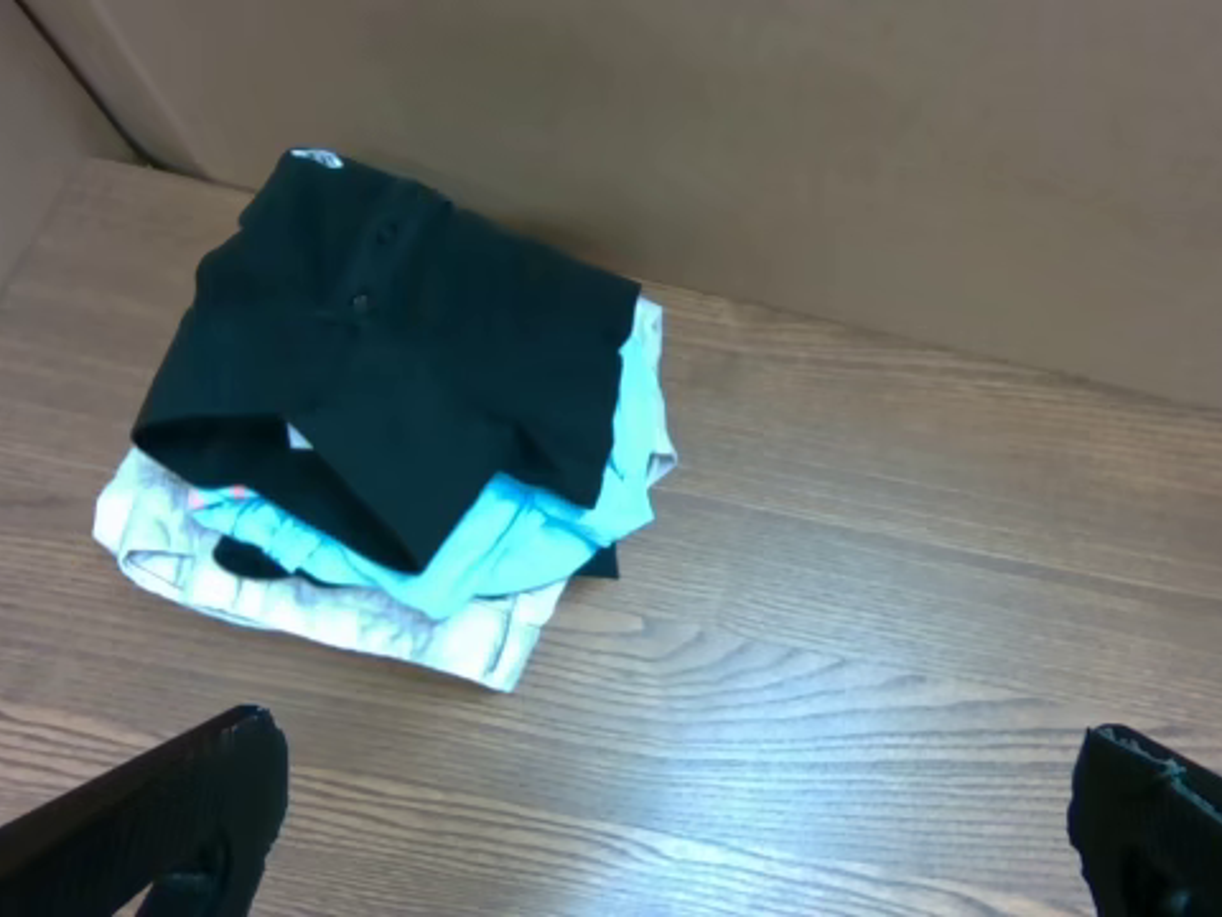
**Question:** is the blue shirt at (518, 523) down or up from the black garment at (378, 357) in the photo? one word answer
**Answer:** down

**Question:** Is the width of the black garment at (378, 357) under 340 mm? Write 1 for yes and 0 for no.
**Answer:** 1

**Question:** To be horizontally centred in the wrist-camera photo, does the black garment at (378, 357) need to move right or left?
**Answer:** right

